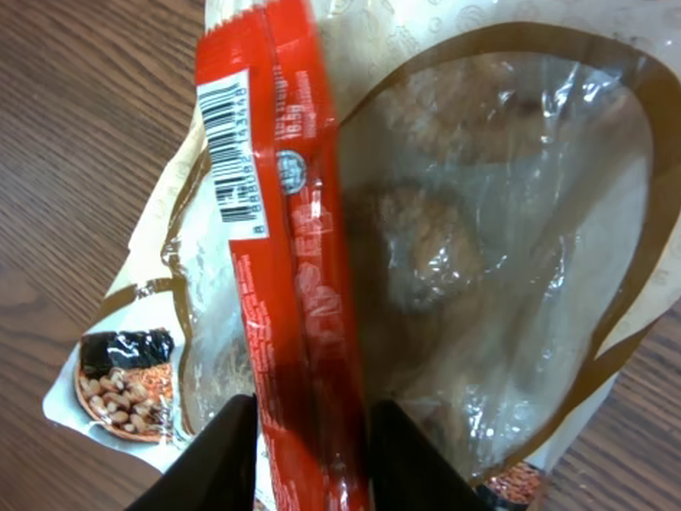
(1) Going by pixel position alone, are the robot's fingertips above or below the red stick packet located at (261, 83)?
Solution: below
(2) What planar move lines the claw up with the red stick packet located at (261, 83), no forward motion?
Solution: left by 1 centimetre, up by 6 centimetres
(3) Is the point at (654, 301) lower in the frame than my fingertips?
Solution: no
